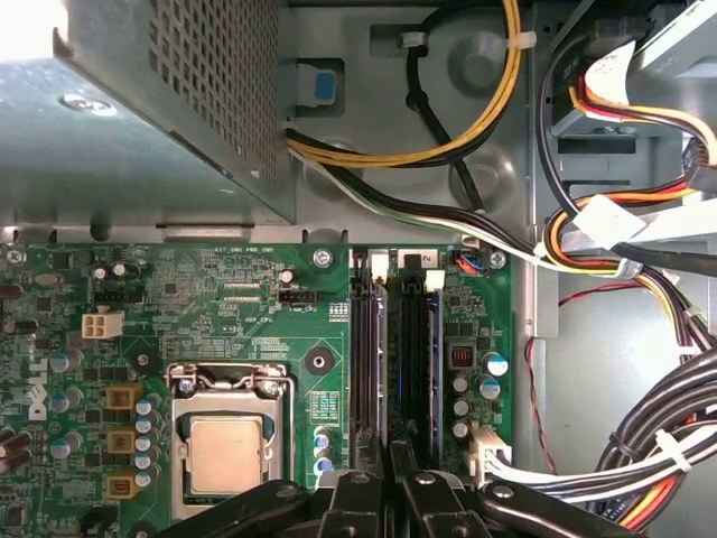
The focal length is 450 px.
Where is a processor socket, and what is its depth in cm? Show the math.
Location: (225, 430)
Endpoints: (171, 441), (293, 437)
Size in pixels = √((293 − 171)² + (441 − 437)²) = 122 px
Real size ≈ 5.0 cm
Depth = focal length × real size ÷ size in pixels = 450 × 5.0 ÷ 122 = 18.4 cm
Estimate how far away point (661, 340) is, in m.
0.197
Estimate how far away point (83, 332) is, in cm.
17.6
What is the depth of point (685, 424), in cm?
13.1
